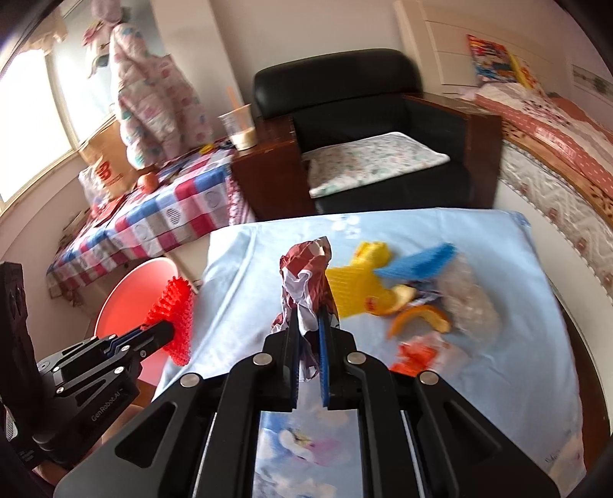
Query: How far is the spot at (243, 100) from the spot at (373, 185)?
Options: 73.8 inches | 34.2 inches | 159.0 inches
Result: 34.2 inches
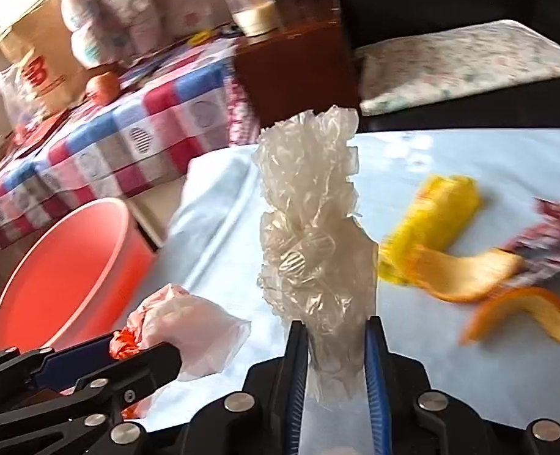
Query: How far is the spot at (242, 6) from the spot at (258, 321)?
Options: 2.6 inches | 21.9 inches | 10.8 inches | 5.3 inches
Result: 21.9 inches
